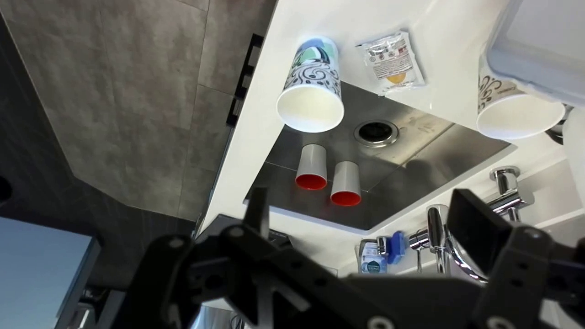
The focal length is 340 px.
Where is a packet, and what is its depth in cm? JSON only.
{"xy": [389, 54], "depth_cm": 46.2}
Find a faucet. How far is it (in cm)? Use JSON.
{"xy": [433, 238], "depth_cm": 79.8}
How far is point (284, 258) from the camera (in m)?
0.094
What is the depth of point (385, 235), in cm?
101.5
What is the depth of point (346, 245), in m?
1.126
